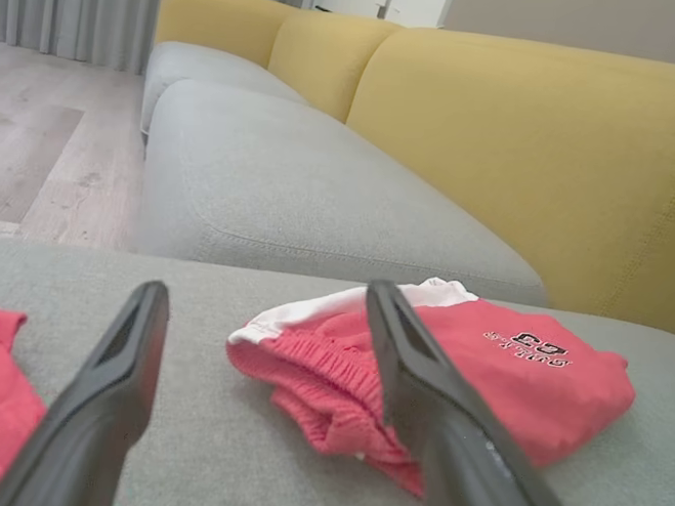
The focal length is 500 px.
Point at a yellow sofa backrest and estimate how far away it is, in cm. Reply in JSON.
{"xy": [638, 166], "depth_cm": 68.1}
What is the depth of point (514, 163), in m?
0.898
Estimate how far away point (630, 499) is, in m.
0.263
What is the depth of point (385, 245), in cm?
64.6
